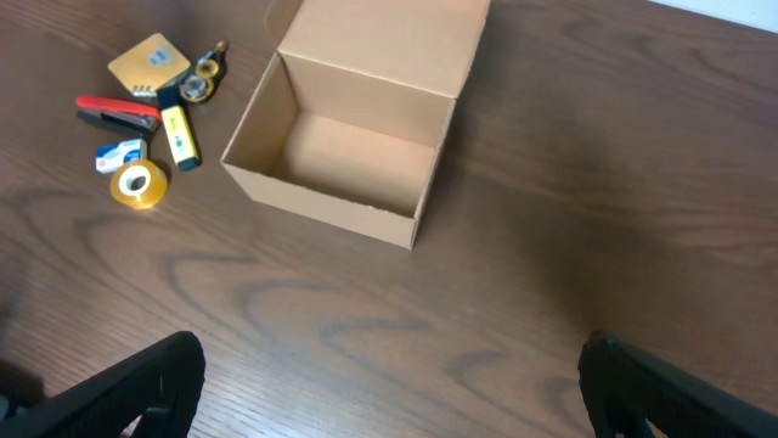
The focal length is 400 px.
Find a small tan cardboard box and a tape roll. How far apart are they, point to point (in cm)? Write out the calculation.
Small tan cardboard box: pixel (331, 157), depth ~ 47.3 cm
Tape roll: pixel (139, 181), depth ~ 46.3 cm
Difference across the image ~ 22.8 cm
Depth difference = 47.3 - 46.3 = 1.0 cm
Distance = sqrt(difference across the image**2 + depth difference**2) = sqrt(22.8**2 + 1.0**2) = 22.8 cm
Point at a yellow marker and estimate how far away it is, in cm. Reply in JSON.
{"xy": [174, 117], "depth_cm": 47.5}
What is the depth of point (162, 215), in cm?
45.1
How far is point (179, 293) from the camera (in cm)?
42.2
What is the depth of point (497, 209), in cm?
45.1
